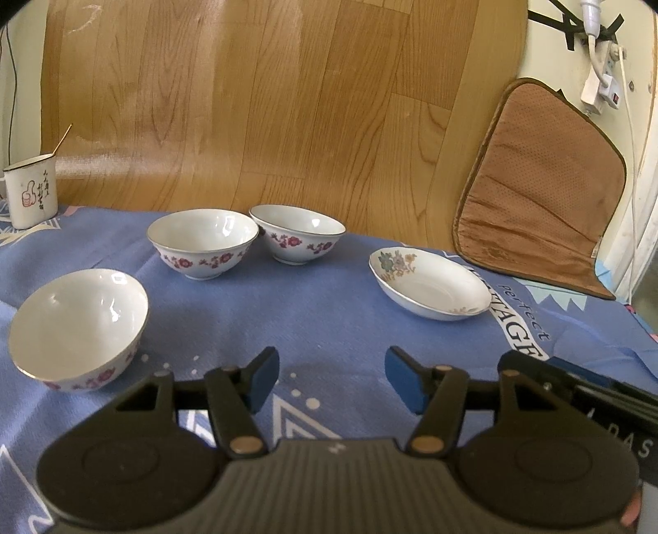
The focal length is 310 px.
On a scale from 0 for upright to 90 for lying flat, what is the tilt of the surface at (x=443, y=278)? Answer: 57°
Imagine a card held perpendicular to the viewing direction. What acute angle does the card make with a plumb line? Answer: 29°
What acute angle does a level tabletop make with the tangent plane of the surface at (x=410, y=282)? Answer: 4°
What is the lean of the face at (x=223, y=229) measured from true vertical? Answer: 42°
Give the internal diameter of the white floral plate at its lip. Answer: 4 inches
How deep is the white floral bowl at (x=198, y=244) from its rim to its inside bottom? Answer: 1 inch
